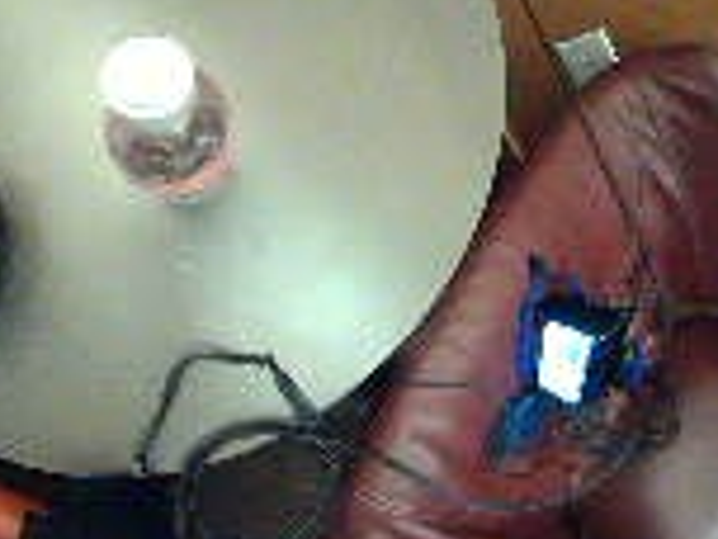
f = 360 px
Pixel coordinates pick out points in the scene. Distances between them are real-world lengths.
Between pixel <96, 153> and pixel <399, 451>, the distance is 419 mm.
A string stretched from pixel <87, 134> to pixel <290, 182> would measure 194 mm.
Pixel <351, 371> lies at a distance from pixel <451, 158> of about 249 mm.
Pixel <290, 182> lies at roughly 323 mm from the camera.
